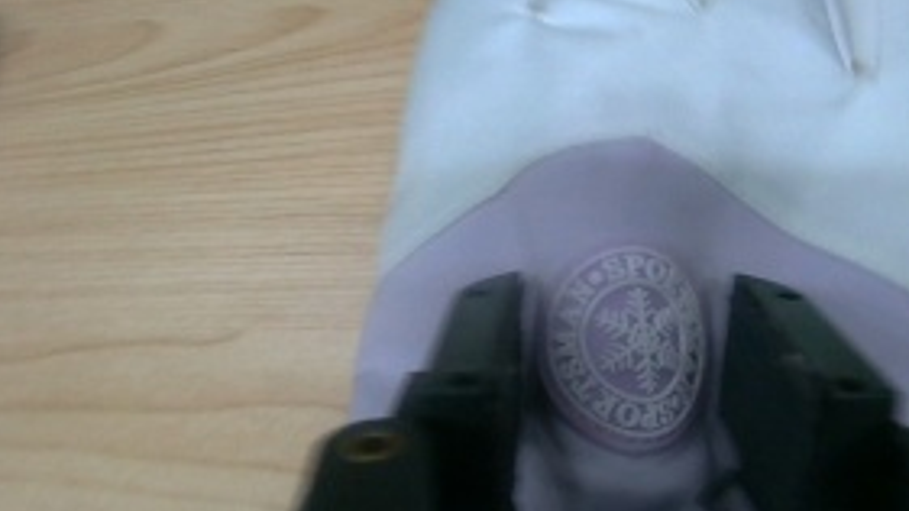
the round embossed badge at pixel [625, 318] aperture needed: 2.1 centimeters.
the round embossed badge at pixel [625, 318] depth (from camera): 9.6 centimeters.
